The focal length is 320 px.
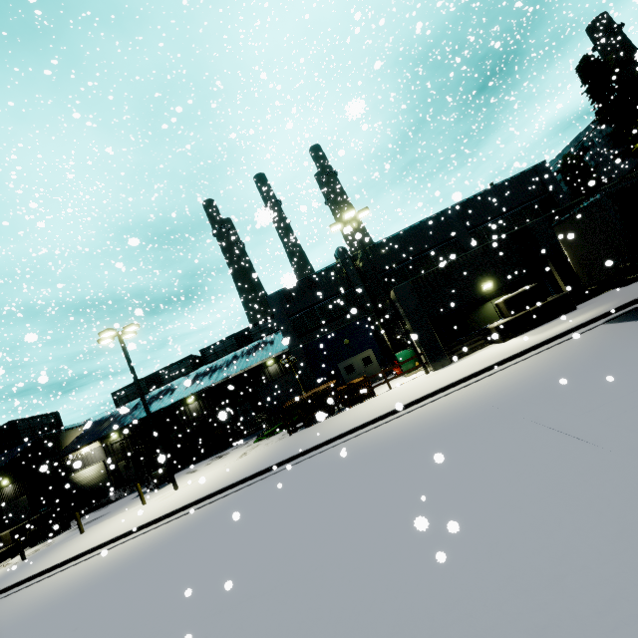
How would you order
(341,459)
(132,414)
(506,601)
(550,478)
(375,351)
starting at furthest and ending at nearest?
(132,414) → (375,351) → (341,459) → (550,478) → (506,601)

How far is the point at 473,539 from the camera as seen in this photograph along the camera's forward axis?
4371 millimetres

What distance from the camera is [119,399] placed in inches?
1506

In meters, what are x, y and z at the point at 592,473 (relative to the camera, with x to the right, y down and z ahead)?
(3.93, 2.21, 4.59)

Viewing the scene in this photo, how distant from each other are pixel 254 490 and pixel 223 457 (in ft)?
44.0

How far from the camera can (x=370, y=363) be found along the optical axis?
83.7 ft

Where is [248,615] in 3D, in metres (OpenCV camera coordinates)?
(-1.10, 4.65, 5.00)

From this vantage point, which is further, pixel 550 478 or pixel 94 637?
pixel 94 637

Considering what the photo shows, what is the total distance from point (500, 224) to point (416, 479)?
82.4 feet

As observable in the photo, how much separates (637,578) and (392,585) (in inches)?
103

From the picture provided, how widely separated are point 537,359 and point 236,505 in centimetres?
1172

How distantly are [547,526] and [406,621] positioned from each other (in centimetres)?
209

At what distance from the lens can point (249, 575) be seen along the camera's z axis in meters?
6.14

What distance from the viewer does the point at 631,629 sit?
2.61 metres

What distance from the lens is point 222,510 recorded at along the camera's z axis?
1105cm

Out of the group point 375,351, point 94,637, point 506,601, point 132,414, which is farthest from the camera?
point 132,414

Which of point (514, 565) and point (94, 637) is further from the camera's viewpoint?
point (94, 637)

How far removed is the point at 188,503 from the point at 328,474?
7318 mm

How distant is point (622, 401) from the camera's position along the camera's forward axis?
20.0 feet

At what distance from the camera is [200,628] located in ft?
17.2

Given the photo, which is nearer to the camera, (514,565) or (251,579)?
(514,565)

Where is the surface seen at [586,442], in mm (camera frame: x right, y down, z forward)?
(4811, 2213, 5734)

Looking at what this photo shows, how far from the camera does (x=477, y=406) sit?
9539 mm
